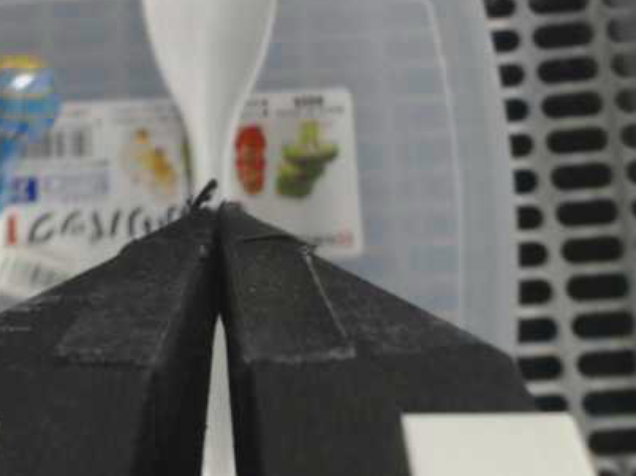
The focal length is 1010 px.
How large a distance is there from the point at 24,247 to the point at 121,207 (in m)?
0.032

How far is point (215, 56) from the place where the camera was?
306mm

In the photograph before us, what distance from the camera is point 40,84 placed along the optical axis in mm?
291

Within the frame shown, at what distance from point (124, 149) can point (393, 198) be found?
8.6 centimetres

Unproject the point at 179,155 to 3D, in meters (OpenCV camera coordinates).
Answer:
(-0.044, -0.026, 0.316)

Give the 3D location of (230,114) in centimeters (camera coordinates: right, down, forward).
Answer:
(-2.7, -3.8, 30.5)

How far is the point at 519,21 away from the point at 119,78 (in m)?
0.183

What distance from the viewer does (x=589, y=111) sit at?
0.419 metres

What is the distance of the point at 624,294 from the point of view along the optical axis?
1.342 feet

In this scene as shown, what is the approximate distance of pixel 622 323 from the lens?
408mm

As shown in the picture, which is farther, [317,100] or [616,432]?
[616,432]

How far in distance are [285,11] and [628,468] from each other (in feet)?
0.718

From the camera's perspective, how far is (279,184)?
31.7 cm

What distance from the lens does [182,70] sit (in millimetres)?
305

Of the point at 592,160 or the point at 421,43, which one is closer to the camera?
the point at 421,43

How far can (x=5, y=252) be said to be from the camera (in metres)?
0.301

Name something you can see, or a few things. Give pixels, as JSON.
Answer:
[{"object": "clear container", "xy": [431, 117]}]

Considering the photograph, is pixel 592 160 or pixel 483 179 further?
pixel 592 160
